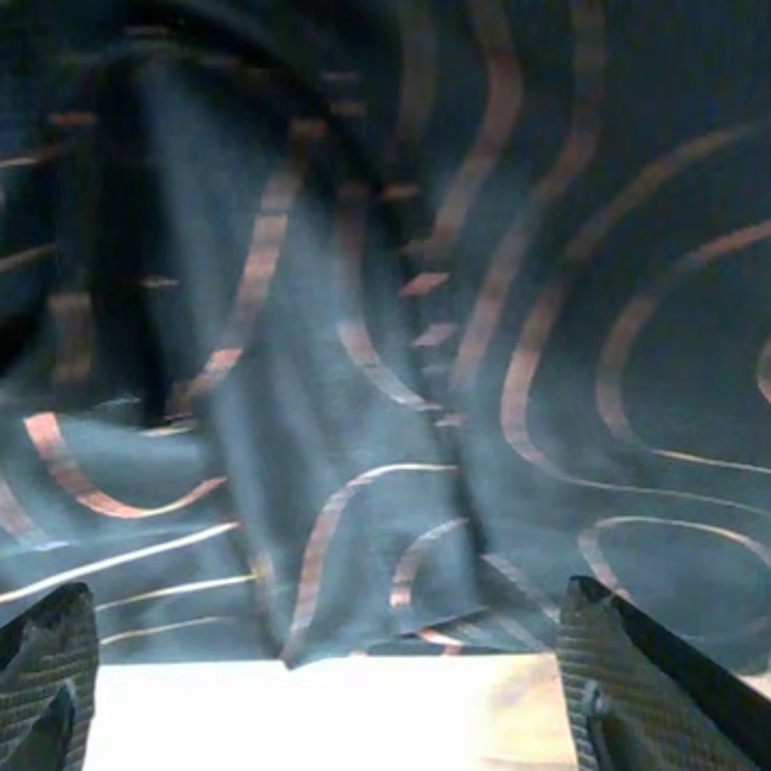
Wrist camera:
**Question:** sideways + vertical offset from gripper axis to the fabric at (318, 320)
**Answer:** Shift 0.1 centimetres left and 2.5 centimetres up.

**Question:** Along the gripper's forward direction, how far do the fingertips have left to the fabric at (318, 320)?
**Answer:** Around 6.0 centimetres forward.

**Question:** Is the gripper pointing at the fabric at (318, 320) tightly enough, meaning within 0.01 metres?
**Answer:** No

